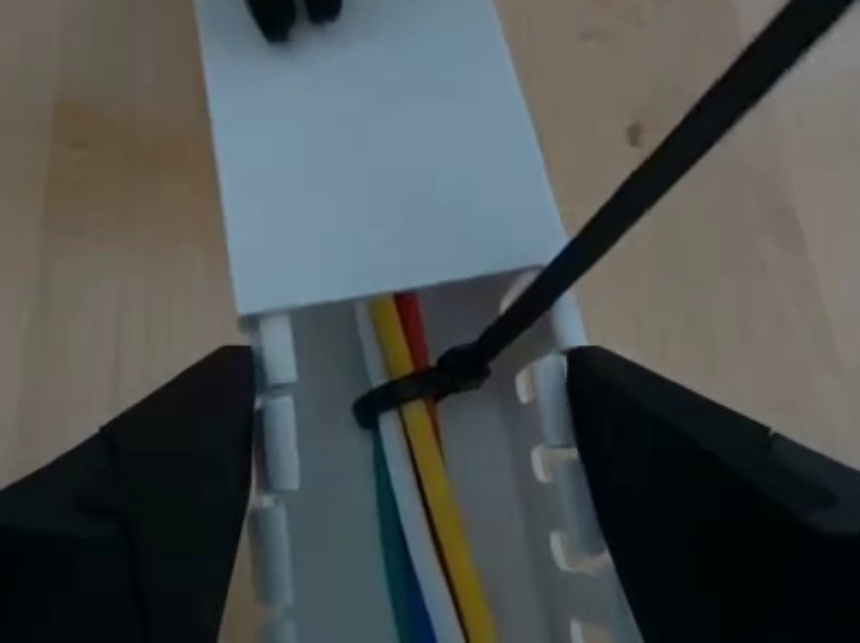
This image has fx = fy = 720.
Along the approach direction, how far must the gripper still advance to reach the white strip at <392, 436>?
1 cm.

